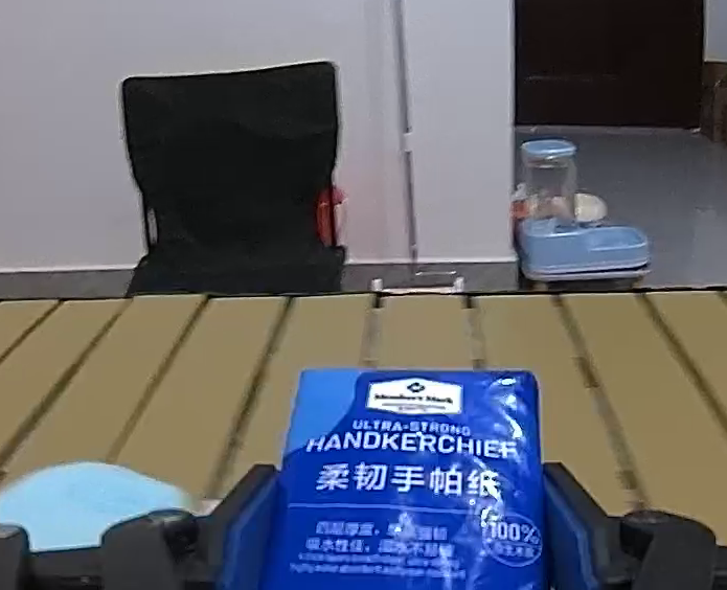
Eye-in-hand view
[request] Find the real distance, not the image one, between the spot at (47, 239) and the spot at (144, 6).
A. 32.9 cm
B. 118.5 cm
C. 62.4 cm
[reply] C.
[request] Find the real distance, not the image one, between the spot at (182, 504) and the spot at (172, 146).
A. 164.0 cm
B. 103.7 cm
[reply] B.
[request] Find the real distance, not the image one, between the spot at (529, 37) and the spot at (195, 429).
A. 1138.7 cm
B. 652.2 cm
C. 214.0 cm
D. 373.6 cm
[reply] D.
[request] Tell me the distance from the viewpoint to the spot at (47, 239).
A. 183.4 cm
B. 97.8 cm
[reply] A.
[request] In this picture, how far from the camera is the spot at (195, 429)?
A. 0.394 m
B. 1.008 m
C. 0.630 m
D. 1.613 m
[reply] A.
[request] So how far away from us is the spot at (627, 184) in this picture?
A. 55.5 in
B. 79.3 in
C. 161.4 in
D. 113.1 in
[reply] D.
